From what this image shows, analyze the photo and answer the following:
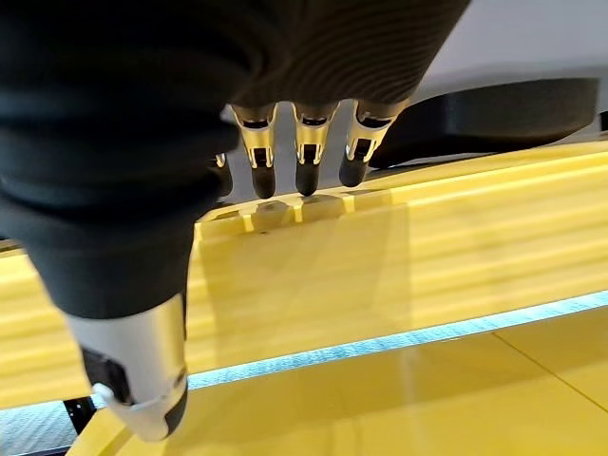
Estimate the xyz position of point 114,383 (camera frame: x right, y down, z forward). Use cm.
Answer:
(-4.2, 3.4, 7.2)

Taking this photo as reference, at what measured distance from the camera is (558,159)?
0.405 ft

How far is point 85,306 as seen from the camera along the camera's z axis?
61mm

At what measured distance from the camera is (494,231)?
0.12m

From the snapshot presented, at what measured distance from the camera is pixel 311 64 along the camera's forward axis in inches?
2.67

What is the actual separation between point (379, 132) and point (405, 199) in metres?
0.03

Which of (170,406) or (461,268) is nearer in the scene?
(170,406)

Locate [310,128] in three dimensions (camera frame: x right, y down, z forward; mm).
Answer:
(9, -53, 139)

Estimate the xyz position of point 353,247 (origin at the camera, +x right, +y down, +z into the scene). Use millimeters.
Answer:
(27, 2, 124)

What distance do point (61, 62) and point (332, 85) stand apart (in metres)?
0.06

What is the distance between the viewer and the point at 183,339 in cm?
8.1

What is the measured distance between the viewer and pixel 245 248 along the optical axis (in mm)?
124

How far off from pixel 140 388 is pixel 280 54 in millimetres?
83

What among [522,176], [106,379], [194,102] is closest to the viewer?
[194,102]

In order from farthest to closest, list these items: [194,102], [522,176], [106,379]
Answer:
[522,176], [106,379], [194,102]

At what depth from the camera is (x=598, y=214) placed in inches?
4.86

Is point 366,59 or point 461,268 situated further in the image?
point 461,268

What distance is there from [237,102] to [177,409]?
9.2cm

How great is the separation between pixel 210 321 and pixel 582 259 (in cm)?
16.2

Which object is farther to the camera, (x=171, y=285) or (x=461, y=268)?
(x=461, y=268)

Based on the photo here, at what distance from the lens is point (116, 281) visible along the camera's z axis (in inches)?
2.31

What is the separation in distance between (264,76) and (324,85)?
0.02 meters

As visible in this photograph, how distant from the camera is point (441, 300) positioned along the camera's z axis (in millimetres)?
130
